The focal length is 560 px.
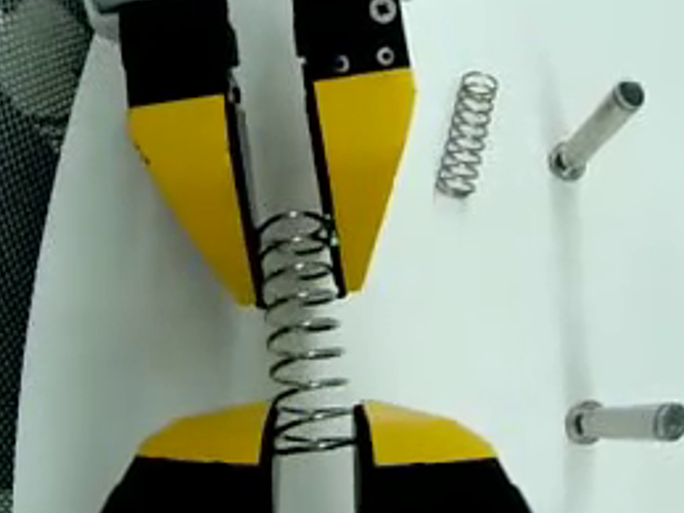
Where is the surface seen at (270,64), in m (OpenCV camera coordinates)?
(-0.030, -0.081, 0.225)

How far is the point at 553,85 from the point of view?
9.04 inches

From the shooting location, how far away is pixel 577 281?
20.7 centimetres

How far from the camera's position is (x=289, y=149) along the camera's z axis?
0.215 meters

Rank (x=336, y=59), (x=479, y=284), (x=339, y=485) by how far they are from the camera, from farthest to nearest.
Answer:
(x=479, y=284), (x=339, y=485), (x=336, y=59)

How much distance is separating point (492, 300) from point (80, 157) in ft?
0.568

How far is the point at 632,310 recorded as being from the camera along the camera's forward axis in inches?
8.08

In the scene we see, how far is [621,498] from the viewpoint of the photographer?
18.6 cm

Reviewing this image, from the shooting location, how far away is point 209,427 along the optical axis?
97 millimetres

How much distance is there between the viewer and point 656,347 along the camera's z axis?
20.2 centimetres

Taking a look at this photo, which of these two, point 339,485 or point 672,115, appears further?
point 672,115

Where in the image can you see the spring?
[297,331]

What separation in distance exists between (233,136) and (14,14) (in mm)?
178

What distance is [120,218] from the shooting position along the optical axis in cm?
20.4

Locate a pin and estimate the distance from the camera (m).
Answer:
(595, 128), 0.183 m

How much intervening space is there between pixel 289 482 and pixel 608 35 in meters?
0.245

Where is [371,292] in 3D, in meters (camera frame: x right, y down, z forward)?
(0.011, 0.013, 0.203)

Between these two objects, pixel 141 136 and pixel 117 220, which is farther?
pixel 117 220

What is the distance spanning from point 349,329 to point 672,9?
244 mm
